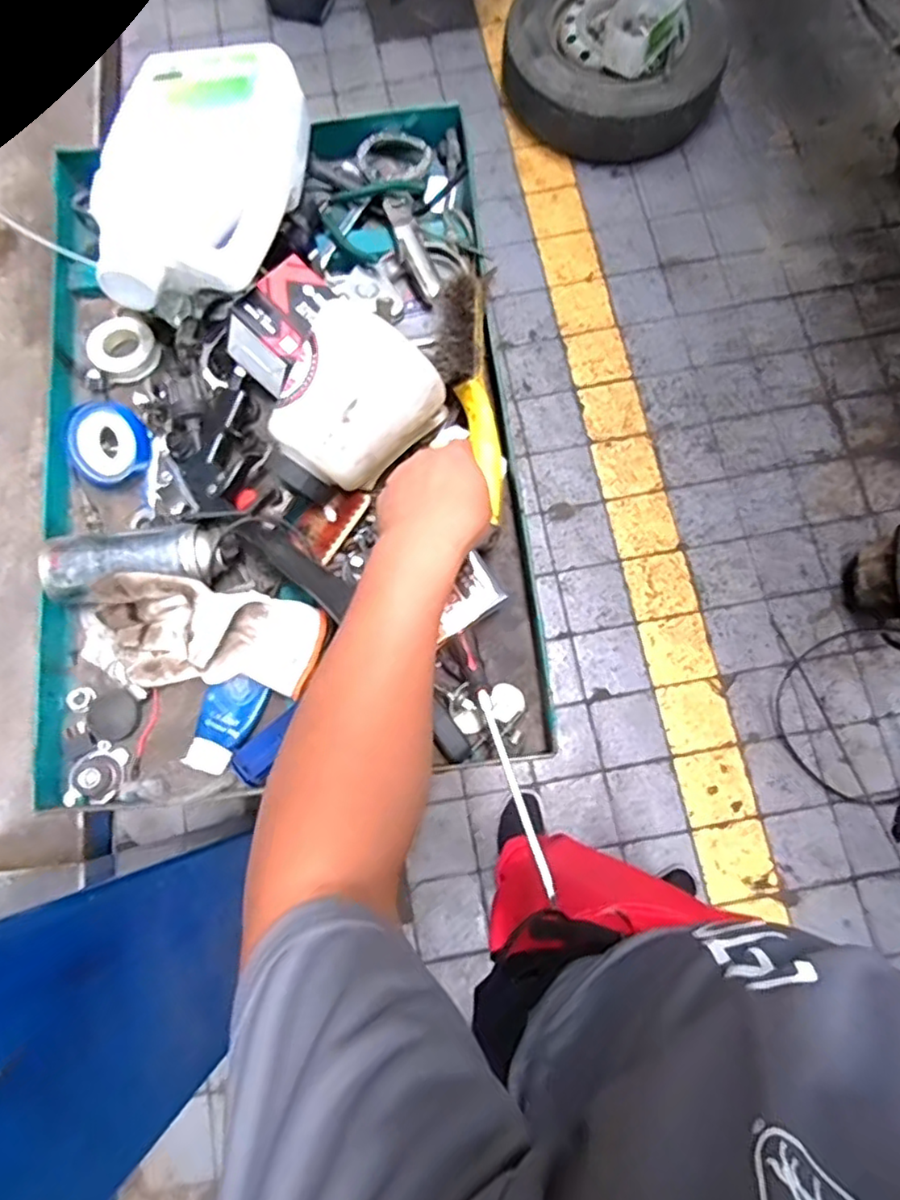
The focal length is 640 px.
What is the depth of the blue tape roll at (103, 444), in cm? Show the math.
Opposite edges: (108, 401), (108, 489)
Actual size ≈ 8.5 cm
Size in the image = 489 - 401 = 88 px
Depth = focal length · actual size / size in the image = 640 · 8.5 / 88 = 61.8 cm
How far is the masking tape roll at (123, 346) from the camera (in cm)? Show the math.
Opposite edges: (84, 350), (161, 350)
Actual size ≈ 7.8 cm
Size in the image = 161 - 84 = 77 px
Depth = focal length · actual size / size in the image = 640 · 7.8 / 77 = 64.8 cm
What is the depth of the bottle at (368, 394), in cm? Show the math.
Opposite edges: (408, 339), (299, 470)
Actual size ≈ 14.3 cm
Size in the image = √((408 - 299)² + (470 - 339)²) = 170 px
Depth = focal length · actual size / size in the image = 640 · 14.3 / 170 = 53.8 cm
